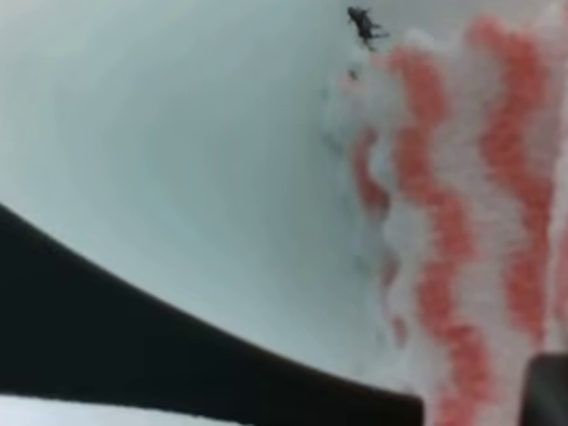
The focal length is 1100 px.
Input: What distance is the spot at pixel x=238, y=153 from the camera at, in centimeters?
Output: Depth: 19.6 cm.
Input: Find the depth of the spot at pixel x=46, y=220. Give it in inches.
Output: The camera is 8.3 in from the spot at pixel x=46, y=220.
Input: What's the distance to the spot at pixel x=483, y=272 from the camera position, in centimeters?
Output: It's 15.8 cm away.
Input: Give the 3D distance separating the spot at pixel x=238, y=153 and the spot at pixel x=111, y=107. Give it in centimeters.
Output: My estimate is 2.8 cm.
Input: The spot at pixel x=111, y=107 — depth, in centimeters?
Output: Looks like 20.5 cm.
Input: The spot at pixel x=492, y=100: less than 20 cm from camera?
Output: Yes.
